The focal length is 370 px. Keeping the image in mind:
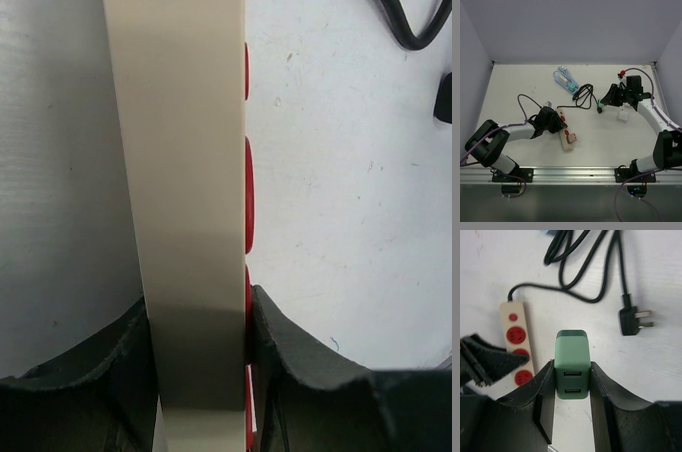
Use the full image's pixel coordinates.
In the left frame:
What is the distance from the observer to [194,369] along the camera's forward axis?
0.373 ft

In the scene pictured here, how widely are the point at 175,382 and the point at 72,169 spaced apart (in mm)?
73

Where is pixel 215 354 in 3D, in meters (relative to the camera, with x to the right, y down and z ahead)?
(-0.003, 0.039, 0.111)

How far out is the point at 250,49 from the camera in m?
0.141

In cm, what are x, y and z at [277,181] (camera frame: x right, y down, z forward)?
(2.4, -2.1, 17.4)

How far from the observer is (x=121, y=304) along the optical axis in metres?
0.140

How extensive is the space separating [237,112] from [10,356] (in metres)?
0.106

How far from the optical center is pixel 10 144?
101 mm

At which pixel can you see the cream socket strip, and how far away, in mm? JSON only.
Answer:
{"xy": [180, 168], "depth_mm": 87}

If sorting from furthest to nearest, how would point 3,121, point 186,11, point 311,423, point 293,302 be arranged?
point 293,302
point 3,121
point 186,11
point 311,423

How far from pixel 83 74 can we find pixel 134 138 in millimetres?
40

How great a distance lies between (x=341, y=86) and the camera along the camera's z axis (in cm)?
18.3

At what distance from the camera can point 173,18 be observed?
2.90 inches

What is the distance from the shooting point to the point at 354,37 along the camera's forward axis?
177 mm

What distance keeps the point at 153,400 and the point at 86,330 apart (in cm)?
3.9

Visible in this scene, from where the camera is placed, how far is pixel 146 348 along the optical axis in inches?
4.06

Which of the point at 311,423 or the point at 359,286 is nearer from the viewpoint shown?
the point at 311,423
